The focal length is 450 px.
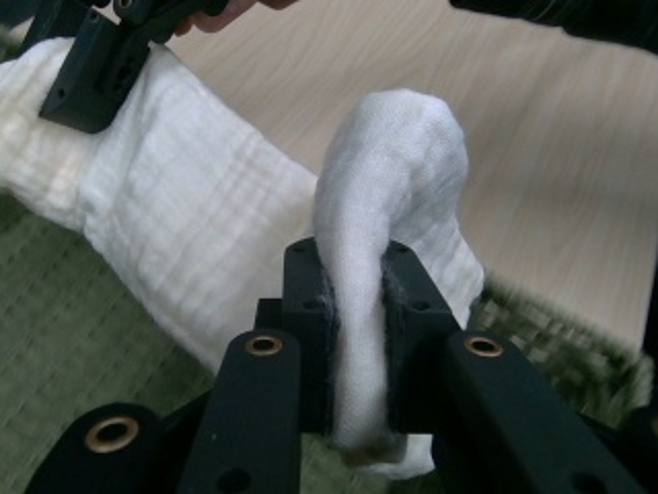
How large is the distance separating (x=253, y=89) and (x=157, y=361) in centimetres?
25.8

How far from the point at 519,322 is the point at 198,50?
38.7cm

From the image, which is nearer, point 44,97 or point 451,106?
point 44,97

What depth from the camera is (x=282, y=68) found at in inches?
16.79

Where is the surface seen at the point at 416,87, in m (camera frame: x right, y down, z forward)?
(0.083, -0.152, 0.430)

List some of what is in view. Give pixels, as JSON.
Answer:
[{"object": "cloth", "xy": [179, 248]}]

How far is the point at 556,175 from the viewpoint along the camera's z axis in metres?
0.386

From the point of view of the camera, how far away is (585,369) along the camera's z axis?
0.619 feet

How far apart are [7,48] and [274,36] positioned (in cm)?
27.0

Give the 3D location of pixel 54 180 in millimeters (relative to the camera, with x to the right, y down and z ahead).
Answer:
(-95, -23, 149)

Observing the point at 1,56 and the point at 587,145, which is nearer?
the point at 1,56

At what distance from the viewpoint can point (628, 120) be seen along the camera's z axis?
0.435m

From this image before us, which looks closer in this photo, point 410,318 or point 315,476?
point 410,318

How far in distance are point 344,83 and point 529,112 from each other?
176mm

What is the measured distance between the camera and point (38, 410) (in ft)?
0.797

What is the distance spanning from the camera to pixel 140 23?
0.144m

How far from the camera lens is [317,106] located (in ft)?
1.322

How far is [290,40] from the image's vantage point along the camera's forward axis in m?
0.451
